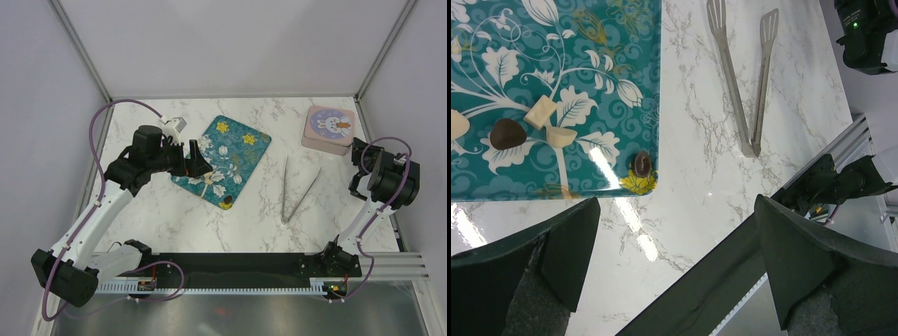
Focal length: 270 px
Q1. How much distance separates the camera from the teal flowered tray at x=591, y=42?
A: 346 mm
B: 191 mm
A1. A

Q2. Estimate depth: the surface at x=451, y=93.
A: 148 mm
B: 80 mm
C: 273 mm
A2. C

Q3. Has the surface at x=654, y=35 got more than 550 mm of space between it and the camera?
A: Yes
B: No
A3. B

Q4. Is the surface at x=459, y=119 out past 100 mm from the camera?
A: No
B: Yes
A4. B

